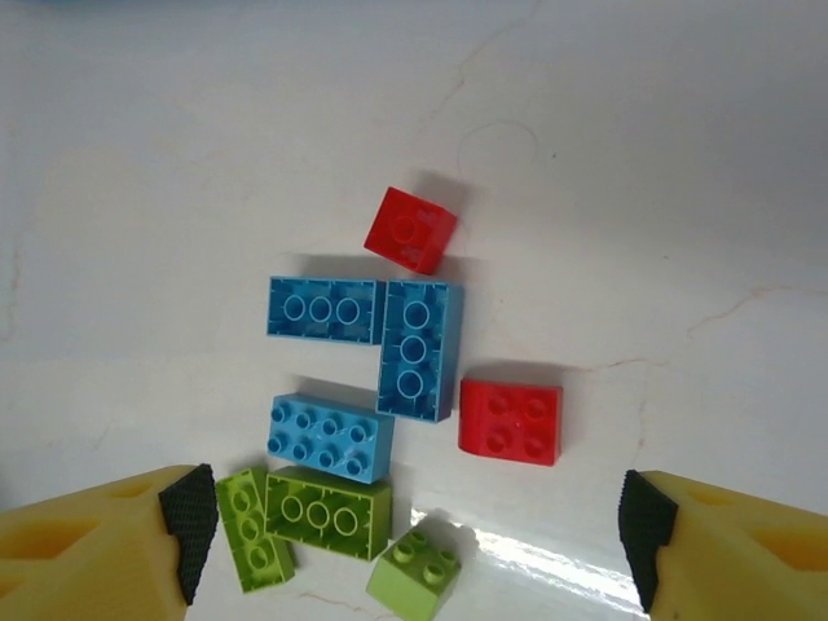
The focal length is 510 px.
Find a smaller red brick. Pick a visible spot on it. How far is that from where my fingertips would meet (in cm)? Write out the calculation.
Where the fingertips would meet: pixel (418, 492), depth: about 9.4 cm
Smaller red brick: pixel (410, 225), depth: about 23.7 cm
Forward = object depth - fingertip depth = 23.7 - 9.4 = 14.3 cm
Right of the fingertips: about -0.2 cm
Down from the fingertips: about -7.3 cm
Total distance = sqrt(forward^2 + right^2 + down^2) = sqrt(14.3^2 + (-0.2)^2 + (-7.3)^2) = 16.1 cm
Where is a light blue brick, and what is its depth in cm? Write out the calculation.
Location: (330, 436)
Edges: (271, 426), (391, 452)
Size in pixels = sqrt((391 - 271)^2 + (452 - 426)^2) = 123 px
True size: about 6.6 cm
Distance = focal length * true size / size in pixels = 510 * 6.6 / 123 = 27.4 cm
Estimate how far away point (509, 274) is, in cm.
23.9
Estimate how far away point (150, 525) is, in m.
0.073
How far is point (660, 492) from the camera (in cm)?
8.0
